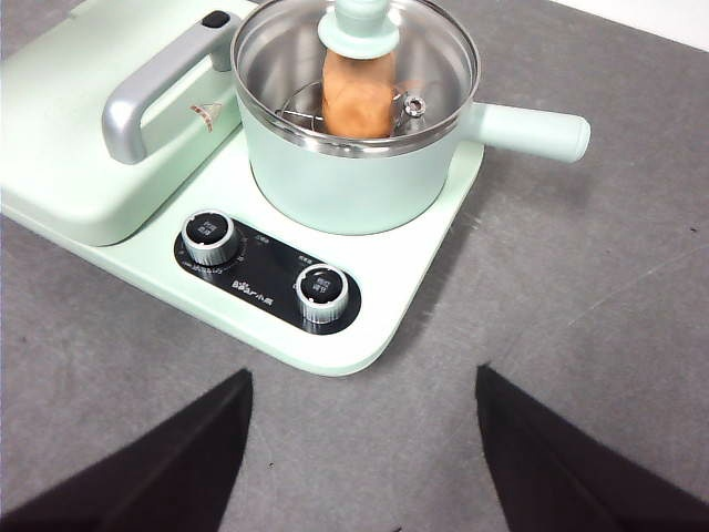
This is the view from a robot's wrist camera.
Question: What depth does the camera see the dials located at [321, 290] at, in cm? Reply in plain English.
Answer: The distance between the camera and the dials located at [321, 290] comes out to 31.2 centimetres.

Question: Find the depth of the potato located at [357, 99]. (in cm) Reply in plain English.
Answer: From the viewpoint of this photo, the potato located at [357, 99] is 32.2 centimetres away.

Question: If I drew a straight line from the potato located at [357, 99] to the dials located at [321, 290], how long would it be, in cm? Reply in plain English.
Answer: In the real scene, the potato located at [357, 99] and the dials located at [321, 290] are separated by 12.5 centimetres, point to point.

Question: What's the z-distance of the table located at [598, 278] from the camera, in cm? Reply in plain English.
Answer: The table located at [598, 278] has a depth from the camera of 41.8 centimetres.

